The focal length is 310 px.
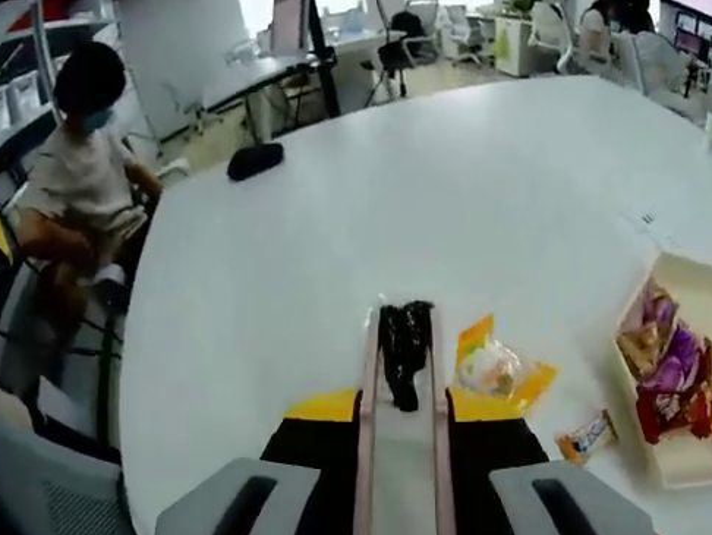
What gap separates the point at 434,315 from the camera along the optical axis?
0.135m

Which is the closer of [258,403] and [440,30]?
[258,403]

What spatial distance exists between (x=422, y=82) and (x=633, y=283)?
133.73 inches

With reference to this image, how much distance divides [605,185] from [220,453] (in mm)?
480

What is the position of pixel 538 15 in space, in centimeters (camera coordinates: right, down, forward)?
(169.1, -249.6, 189.3)

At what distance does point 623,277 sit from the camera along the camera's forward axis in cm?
19.9

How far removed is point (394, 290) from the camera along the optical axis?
0.253 meters

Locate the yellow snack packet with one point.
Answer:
(497, 370)

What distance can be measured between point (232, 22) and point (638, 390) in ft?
15.153

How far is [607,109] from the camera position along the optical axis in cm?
42.7

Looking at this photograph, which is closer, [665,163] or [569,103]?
[665,163]

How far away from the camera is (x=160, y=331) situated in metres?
0.278

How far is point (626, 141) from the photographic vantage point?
0.337 m

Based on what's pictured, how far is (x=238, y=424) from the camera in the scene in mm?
201

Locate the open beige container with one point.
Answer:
(699,367)

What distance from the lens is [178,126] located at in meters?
3.585

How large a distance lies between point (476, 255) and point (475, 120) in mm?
307

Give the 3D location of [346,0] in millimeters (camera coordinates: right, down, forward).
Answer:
(-313, -3665, 3144)

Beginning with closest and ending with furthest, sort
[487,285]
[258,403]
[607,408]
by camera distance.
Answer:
[607,408] → [258,403] → [487,285]
